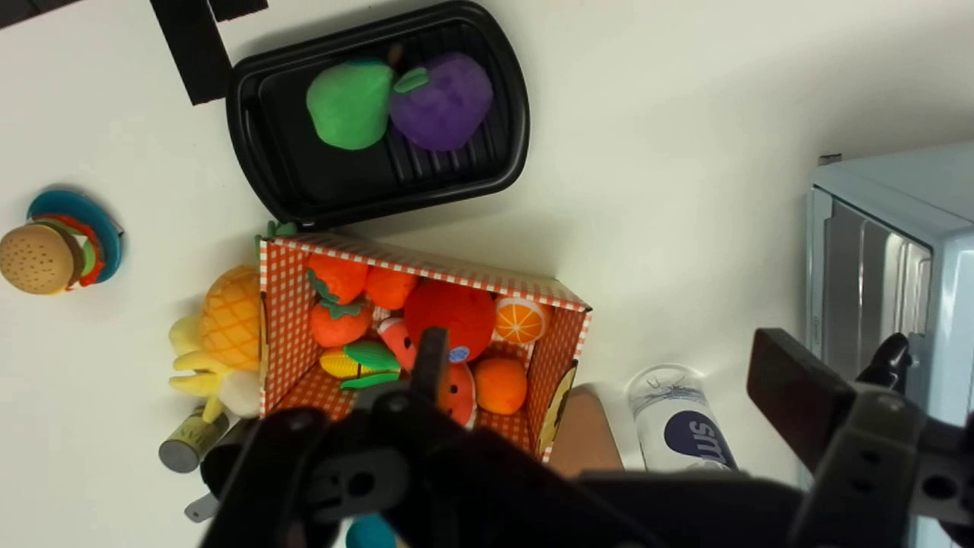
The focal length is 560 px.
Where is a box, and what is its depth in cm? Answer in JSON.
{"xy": [299, 385], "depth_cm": 52.9}
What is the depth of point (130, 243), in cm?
56.8
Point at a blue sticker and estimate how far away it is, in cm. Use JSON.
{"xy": [691, 434], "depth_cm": 46.8}
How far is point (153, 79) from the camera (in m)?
0.502
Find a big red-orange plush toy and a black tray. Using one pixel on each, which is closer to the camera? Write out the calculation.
Big red-orange plush toy: pixel (451, 307), depth: about 46.9 cm
Black tray: pixel (323, 185), depth: about 52.4 cm
Comparison: 46.9 < 52.4
Answer: big red-orange plush toy
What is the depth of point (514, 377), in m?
0.529
